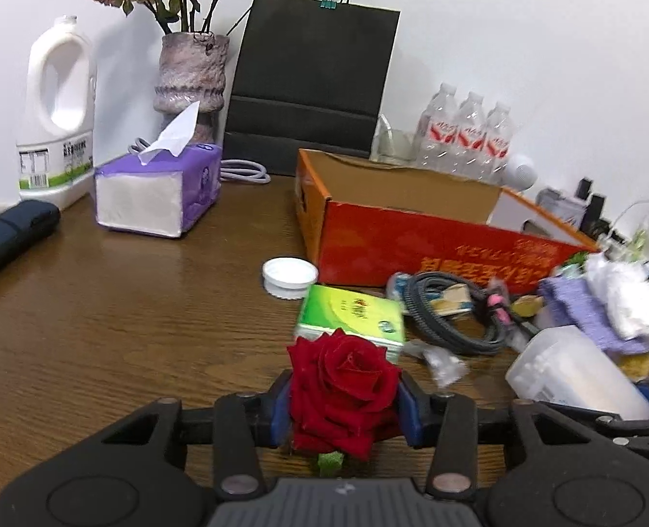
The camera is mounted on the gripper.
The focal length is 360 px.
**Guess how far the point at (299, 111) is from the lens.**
Roughly 57.1 centimetres

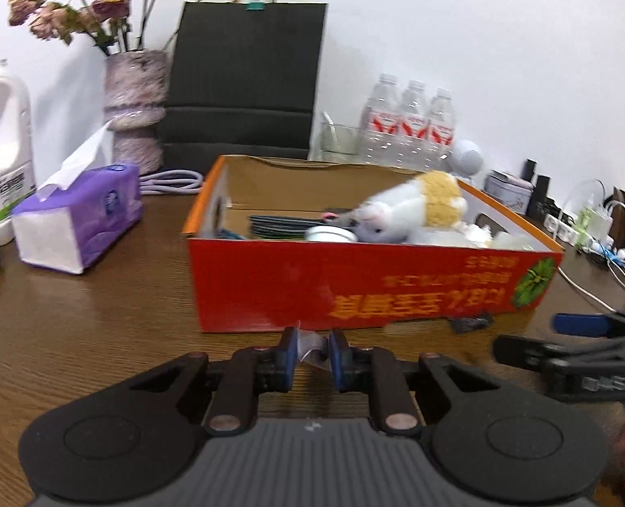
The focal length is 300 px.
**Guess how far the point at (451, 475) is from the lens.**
Roughly 3.9 centimetres

